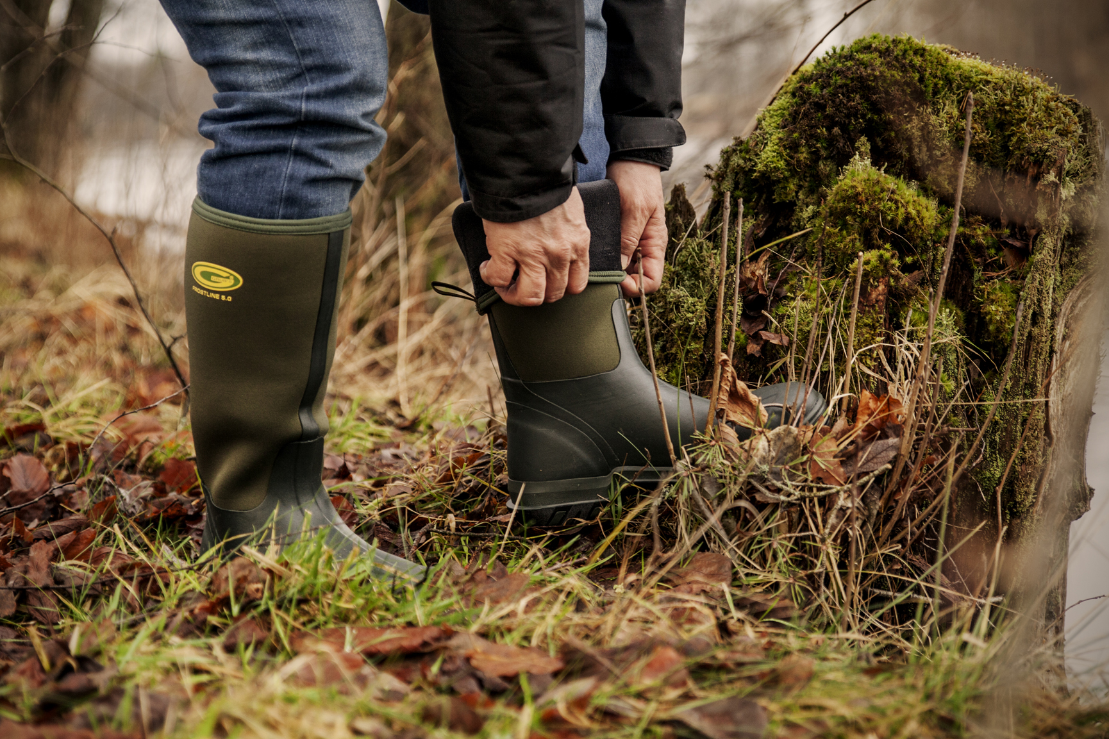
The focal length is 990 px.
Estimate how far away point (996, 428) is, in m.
1.171
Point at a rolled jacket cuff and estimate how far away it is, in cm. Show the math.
Location: (518, 203)
Edge pixels: (474, 209), (571, 194)
Size in pixels = √((571 − 474)² + (209 − 194)²) = 98 px
Physical size ≈ 9.5 cm
Depth = focal length × physical size ÷ size in pixels = 990 × 9.5 ÷ 98 = 96.0 cm
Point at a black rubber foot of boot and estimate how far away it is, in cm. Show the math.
Location: (576, 494)
Edge pixels: (507, 507), (670, 470)
Size in pixels = √((670 − 507)² + (507 − 470)²) = 167 px
Physical size ≈ 18.9 cm
Depth = focal length × physical size ÷ size in pixels = 990 × 18.9 ÷ 167 = 112.0 cm
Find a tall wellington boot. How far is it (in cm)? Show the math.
Location: (267, 376)
Edge pixels: (247, 217), (283, 540)
Size in pixels = √((283 − 247)² + (540 − 217)²) = 325 px
Physical size ≈ 32.8 cm
Depth = focal length × physical size ÷ size in pixels = 990 × 32.8 ÷ 325 = 99.9 cm
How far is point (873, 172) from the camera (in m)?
1.185
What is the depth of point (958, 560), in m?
1.176
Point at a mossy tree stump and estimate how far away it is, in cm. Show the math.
Location: (899, 221)
Edge pixels: (766, 108), (1089, 493)
Size in pixels = √((1089 − 766)² + (493 − 108)²) = 503 px
Physical size ≈ 60.3 cm
Depth = focal length × physical size ÷ size in pixels = 990 × 60.3 ÷ 503 = 118.7 cm
